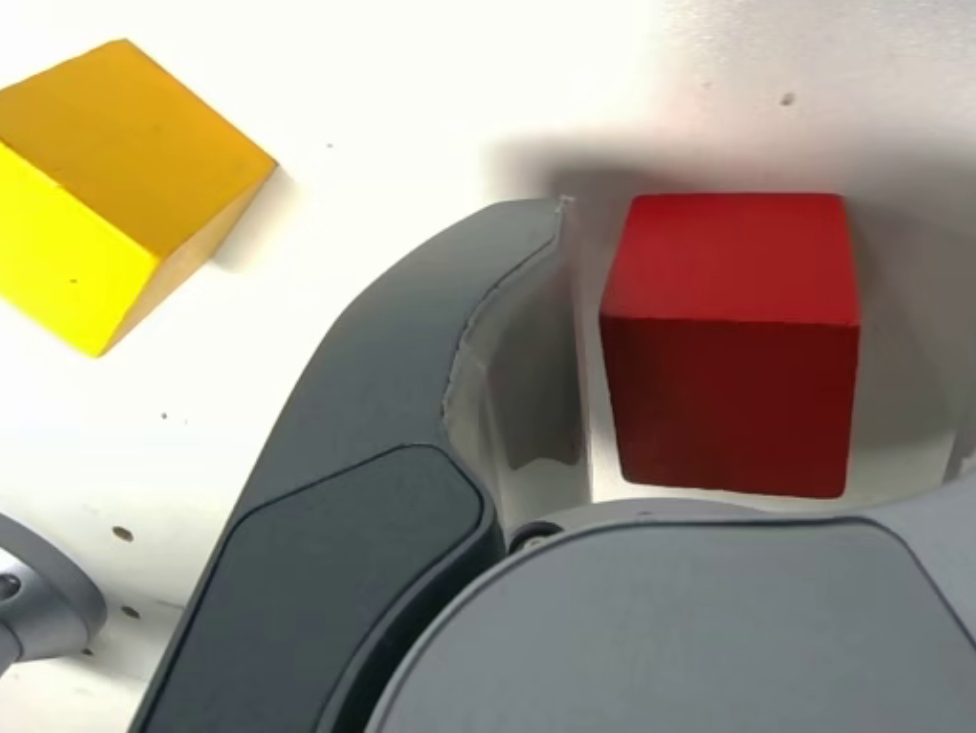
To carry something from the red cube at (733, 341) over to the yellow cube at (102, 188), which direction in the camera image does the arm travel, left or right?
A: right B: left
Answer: B
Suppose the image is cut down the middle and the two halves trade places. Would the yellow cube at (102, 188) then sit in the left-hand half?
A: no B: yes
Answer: A
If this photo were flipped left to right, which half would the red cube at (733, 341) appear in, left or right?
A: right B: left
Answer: B
